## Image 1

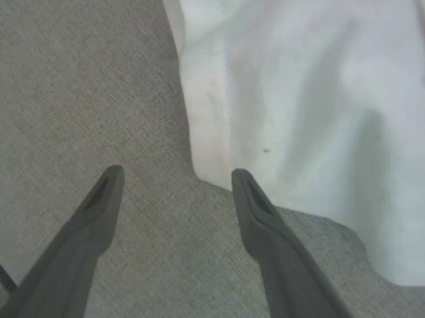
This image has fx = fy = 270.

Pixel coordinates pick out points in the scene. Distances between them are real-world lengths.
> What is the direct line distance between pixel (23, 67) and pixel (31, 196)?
73 mm
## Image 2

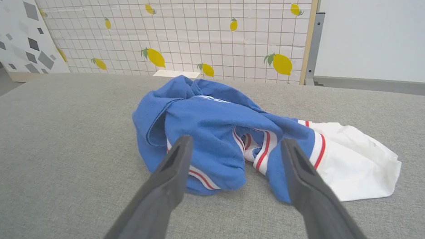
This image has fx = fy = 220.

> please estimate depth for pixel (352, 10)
803 mm
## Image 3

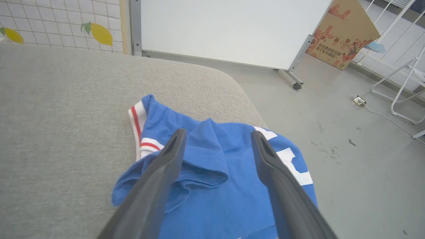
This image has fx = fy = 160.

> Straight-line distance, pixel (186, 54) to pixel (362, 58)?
2522 mm
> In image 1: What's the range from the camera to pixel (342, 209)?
143 mm
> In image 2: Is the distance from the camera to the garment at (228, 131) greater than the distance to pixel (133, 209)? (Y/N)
Y
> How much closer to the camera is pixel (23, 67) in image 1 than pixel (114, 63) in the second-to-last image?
975 mm
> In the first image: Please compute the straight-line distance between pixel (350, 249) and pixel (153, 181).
102 mm
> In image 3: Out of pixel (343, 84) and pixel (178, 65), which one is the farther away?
Pixel (343, 84)
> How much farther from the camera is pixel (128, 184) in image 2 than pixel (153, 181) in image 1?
126 mm
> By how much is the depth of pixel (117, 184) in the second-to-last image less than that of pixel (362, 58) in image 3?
1860 mm
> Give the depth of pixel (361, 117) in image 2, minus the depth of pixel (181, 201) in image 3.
204 mm
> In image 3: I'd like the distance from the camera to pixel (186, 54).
963 mm
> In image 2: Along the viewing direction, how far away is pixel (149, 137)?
244 mm
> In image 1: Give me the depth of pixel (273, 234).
81 mm
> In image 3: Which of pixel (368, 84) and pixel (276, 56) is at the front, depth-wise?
Pixel (276, 56)
